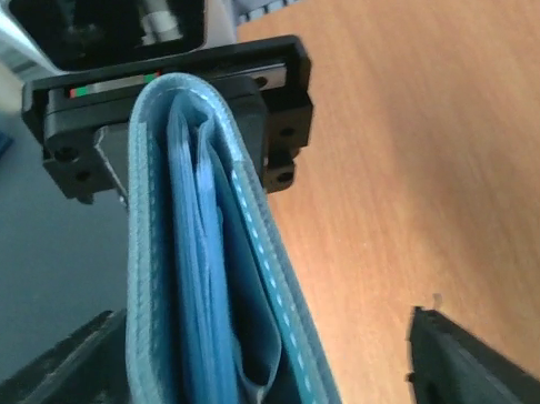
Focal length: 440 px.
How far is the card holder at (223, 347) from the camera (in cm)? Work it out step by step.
Physical size ~ 2.4 cm
Edges: (127, 298), (284, 253)
Size in the image = sqrt((284 - 127)**2 + (298 - 253)**2) = 163 px
Distance from the camera = focal length * physical size / size in the image = 440 * 2.4 / 163 = 6.5 cm
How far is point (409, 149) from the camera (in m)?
0.430
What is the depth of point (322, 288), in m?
0.397
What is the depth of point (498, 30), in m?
0.457
